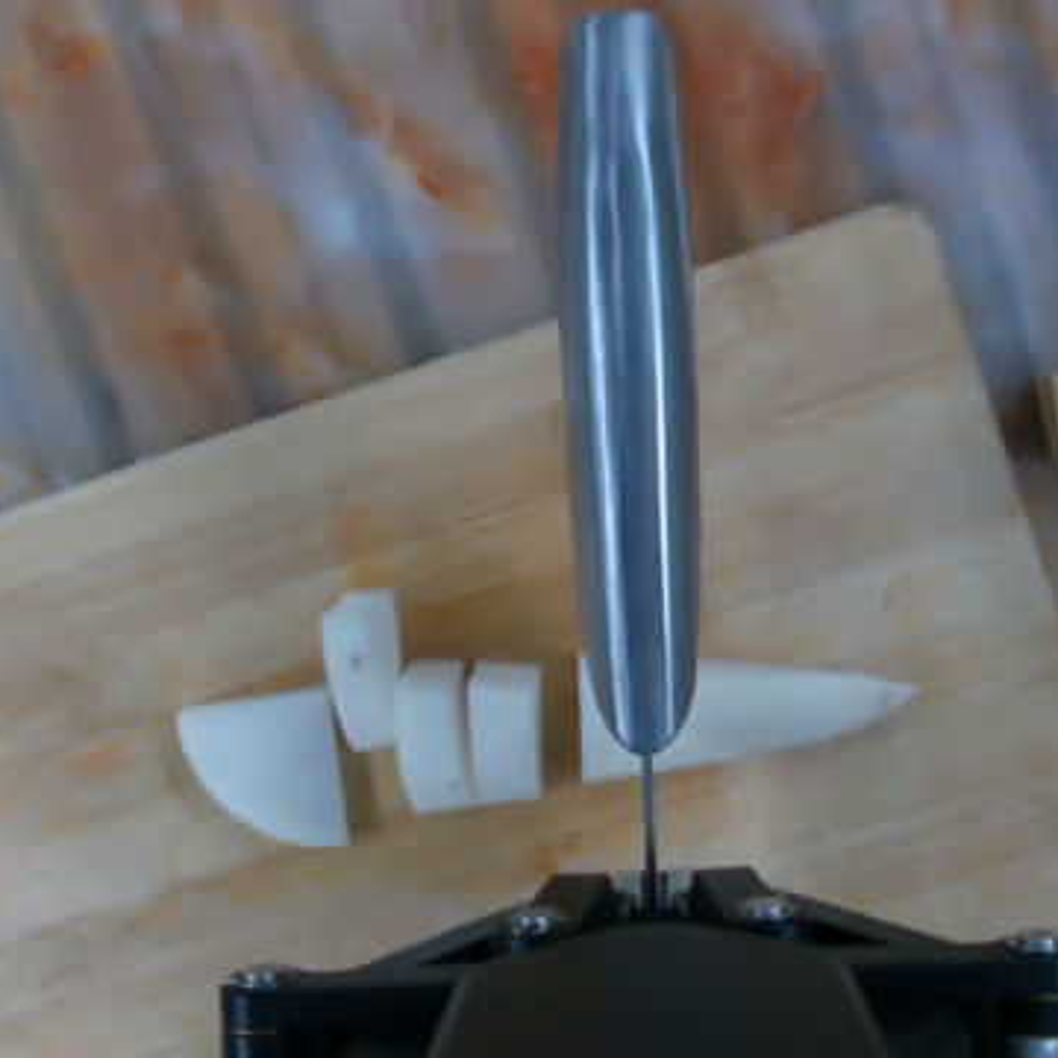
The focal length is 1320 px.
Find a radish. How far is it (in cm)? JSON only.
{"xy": [257, 745], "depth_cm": 31.6}
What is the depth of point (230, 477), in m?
0.32
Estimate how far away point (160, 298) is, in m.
0.33
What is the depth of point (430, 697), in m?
0.30
